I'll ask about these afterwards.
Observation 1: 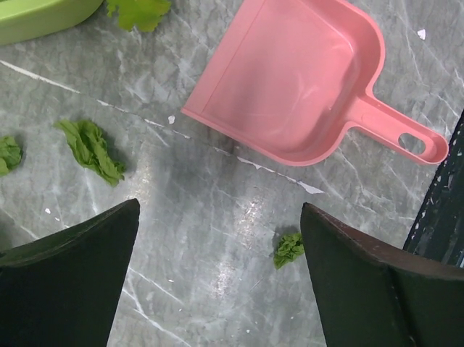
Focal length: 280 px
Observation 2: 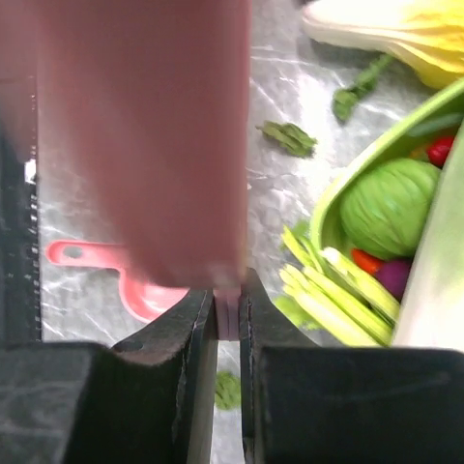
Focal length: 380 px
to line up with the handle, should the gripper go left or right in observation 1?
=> right
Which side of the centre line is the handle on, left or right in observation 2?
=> left
